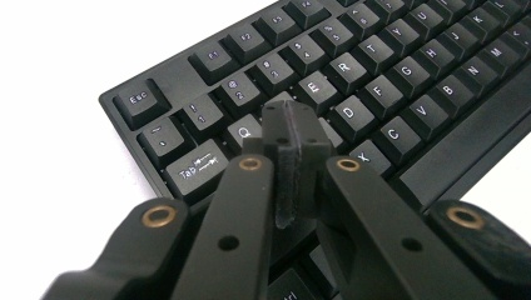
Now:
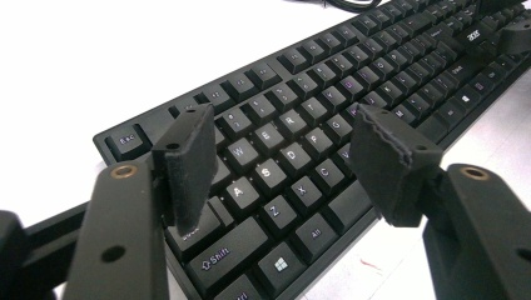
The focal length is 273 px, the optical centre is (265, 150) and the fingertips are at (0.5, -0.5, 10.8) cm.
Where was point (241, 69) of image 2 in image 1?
[275, 3]
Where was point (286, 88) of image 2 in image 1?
[337, 24]
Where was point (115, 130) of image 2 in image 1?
[124, 87]
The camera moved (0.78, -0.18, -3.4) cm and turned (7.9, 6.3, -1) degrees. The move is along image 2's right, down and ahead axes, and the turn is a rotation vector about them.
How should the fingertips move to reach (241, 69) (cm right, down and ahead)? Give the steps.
Match in image 1: (275, 3)
Lens distortion: small
With the camera's turn undone = (275, 3) rotated by (-7.9, -6.3, 1) degrees = (247, 48)
Parallax in y = 48 - 69 = -21 px
Pixels from centre = 48 - 150 = -102 px
Depth = (focal length * move down - pixels from centre * move ahead) / parallax = (273 * (-0.18) - (-102) * (-3.4)) / (-21) = (-49.14 - 346.8) / (-21) = -395.94 / (-21) = 18.9 cm
Right of the camera = (x - centre x) * depth / focal length = (241 - 265) * 18.9 / 273 = -1.7 cm
Down from the camera = (y - centre y) * depth / focal length = (69 - 150) * 18.9 / 273 = -5.6 cm
Offset = (right, down, depth) - fingertips = (-1.7, -5.6, 18.9) - (0.5, -0.5, 10.8) = (-2.2, -5.1, 8.1) cm
Between the fingers? no
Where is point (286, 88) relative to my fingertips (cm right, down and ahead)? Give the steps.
Match in image 1: (337, 24)
Lens distortion: small
With the camera's turn undone = (337, 24) rotated by (-7.9, -6.3, 1) degrees = (305, 70)
Parallax in x = 305 - 286 = 19 px
Pixels from centre = 305 - 265 = 40 px
Depth = (focal length * move right - pixels from centre * move ahead) / parallax = (273 * 0.78 - 40 * (-3.4)) / 19 = (212.94 - (-136)) / 19 = 348.94 / 19 = 18.4 cm
Right of the camera = (x - centre x) * depth / focal length = (286 - 265) * 18.4 / 273 = 1.4 cm
Down from the camera = (y - centre y) * depth / focal length = (88 - 150) * 18.4 / 273 = -4.2 cm
Offset = (right, down, depth) - fingertips = (1.4, -4.2, 18.4) - (0.5, -0.5, 10.8) = (0.9, -3.7, 7.6) cm
Between the fingers? no
